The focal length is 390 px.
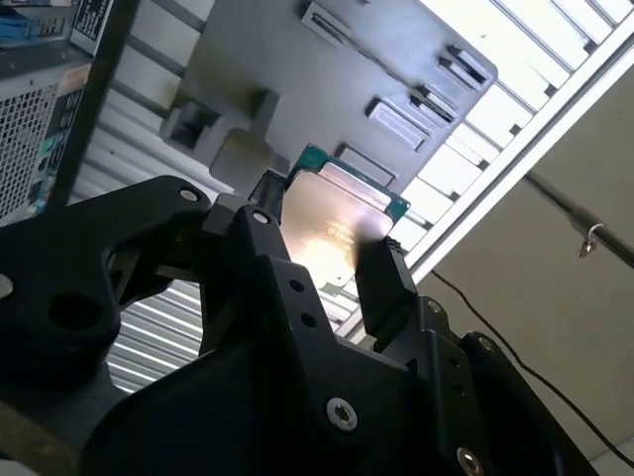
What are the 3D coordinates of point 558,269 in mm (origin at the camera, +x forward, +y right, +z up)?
(1465, 913, -121)

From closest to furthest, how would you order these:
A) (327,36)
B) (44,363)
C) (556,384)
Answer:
(44,363) → (327,36) → (556,384)

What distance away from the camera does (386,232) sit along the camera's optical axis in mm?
147

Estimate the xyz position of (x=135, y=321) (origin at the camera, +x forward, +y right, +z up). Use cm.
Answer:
(46.8, -21.7, -10.2)

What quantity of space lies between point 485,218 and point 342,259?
1.327m

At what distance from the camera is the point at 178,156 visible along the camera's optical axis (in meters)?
0.360

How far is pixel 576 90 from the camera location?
33.6 cm

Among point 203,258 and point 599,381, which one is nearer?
point 203,258

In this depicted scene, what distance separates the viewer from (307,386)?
0.063 metres

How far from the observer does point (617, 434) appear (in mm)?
2095

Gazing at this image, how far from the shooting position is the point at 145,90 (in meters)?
0.329

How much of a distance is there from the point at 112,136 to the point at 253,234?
313mm

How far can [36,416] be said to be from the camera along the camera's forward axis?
0.054 meters

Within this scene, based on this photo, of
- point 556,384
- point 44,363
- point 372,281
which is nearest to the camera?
point 44,363

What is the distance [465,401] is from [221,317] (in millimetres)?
57

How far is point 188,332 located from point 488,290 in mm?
1328

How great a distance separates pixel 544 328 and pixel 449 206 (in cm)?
154.5

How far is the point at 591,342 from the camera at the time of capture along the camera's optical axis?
5.529 feet

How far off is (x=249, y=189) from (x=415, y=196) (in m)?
0.214

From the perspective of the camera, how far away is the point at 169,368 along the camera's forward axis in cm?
51.4

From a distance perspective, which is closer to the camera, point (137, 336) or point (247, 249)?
point (247, 249)

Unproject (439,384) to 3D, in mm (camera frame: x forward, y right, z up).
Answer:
(81, 26, -31)

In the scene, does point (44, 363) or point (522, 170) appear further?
point (522, 170)
